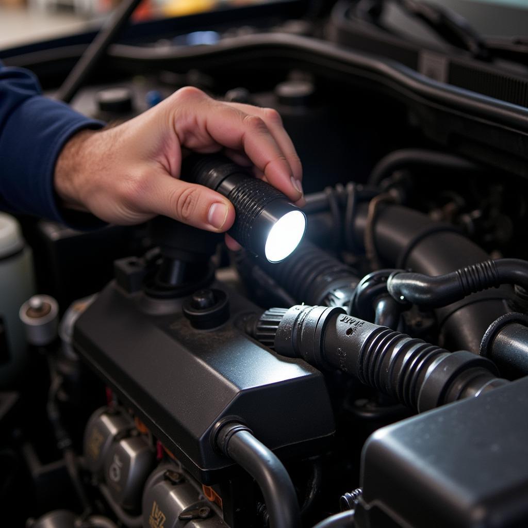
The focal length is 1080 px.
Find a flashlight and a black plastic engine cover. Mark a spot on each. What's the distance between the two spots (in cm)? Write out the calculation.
Flashlight: at (250, 206), depth ≈ 68.1 cm
Black plastic engine cover: at (202, 377), depth ≈ 66.5 cm
Offset in the image plane ≈ 11.1 cm
Depth offset = 68.1 − 66.5 = 1.6 cm
Distance = √(offset in the image plane² + depth offset²) = √(11.1² + 1.6²) = 11.2 cm
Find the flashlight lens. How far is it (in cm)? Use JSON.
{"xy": [285, 236], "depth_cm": 68.1}
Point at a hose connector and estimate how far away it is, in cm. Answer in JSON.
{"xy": [381, 356], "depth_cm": 60.8}
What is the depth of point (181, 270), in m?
0.77
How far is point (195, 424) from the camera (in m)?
0.64
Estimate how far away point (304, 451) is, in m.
0.66
